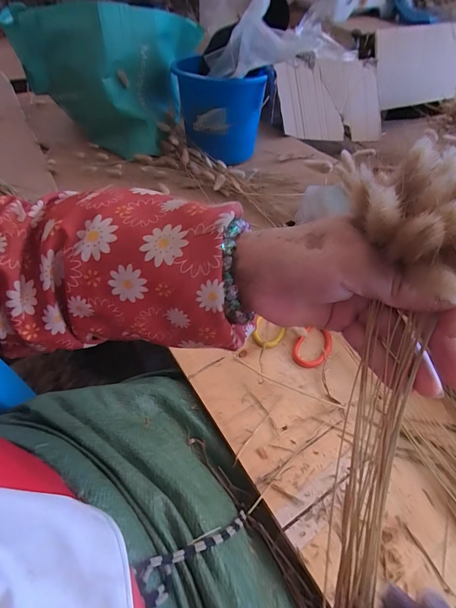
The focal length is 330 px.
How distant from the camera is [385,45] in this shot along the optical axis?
46.09 inches

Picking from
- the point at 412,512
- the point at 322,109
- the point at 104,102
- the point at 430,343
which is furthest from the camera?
the point at 322,109

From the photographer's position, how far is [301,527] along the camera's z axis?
0.335 m

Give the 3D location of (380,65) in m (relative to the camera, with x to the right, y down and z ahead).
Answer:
(0.572, -0.893, 1.231)

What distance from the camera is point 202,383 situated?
1.423 ft

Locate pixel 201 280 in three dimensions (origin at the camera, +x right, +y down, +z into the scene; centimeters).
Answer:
(-1.5, -1.3, 18.6)

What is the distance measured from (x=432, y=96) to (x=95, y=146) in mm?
1396

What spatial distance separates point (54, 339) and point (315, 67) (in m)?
1.170

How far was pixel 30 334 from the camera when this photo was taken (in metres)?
0.231

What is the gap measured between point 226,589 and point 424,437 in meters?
0.284

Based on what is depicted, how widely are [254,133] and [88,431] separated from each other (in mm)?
729

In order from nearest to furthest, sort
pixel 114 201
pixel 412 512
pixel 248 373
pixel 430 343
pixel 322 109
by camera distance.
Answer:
1. pixel 430 343
2. pixel 114 201
3. pixel 412 512
4. pixel 248 373
5. pixel 322 109

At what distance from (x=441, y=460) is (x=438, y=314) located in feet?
1.018

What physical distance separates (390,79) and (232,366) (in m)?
1.415

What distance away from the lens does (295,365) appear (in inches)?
18.14

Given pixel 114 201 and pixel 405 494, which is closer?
pixel 114 201

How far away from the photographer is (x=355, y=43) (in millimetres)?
1230

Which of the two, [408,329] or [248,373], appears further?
[248,373]

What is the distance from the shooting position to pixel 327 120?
3.479 ft

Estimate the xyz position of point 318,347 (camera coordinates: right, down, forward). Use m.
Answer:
(0.132, 0.064, 0.479)

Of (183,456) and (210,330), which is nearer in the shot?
(210,330)

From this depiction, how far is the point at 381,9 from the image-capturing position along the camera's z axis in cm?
138.1

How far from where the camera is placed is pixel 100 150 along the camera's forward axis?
0.765 metres
